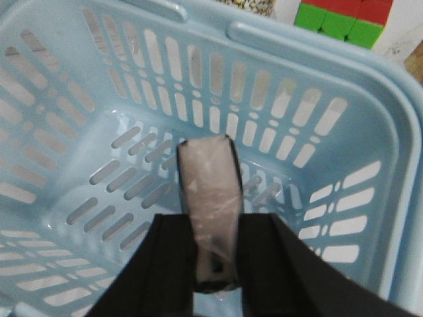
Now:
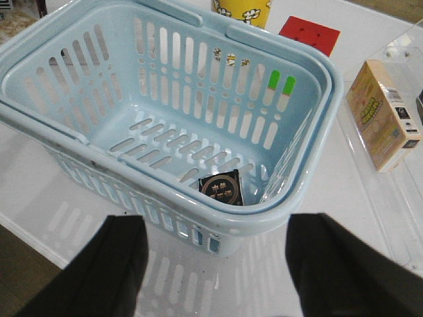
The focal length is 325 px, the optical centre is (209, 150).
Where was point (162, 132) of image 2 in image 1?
[155, 146]
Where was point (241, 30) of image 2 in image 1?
[253, 30]
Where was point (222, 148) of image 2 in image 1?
hidden
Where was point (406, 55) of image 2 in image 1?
out of view
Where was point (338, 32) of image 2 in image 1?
out of view
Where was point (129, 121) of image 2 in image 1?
[110, 134]
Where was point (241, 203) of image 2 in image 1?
hidden
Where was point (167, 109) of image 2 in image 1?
[158, 113]
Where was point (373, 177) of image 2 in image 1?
out of view
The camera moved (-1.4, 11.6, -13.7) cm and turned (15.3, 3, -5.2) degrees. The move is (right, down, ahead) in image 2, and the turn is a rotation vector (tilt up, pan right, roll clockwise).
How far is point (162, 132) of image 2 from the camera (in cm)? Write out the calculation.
In image 1: (155, 146)
Lens distortion: small
With the camera's turn undone = (155, 146) rotated by (-15.3, -3, 5.2) degrees = (132, 229)
Parallax in y = 229 - 132 = 97 px
Pixels from centre = 229 - 150 = 79 px
Depth = (focal length · move down - pixels from centre · move ahead) / parallax = (325 · 11.6 - 79 · (-13.7)) / 97 = (3770 - (-1082.3)) / 97 = 4852.3 / 97 = 50.0 cm
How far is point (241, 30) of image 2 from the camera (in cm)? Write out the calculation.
In image 1: (253, 30)
Lens distortion: small
With the camera's turn undone = (253, 30) rotated by (-15.3, -3, 5.2) degrees = (240, 125)
Parallax in y = 125 - 30 = 95 px
Pixels from centre = 125 - 150 = -25 px
Depth = (focal length · move down - pixels from centre · move ahead) / parallax = (325 · 11.6 - (-25) · (-13.7)) / 95 = (3770 - 342.5) / 95 = 3427.5 / 95 = 36.1 cm
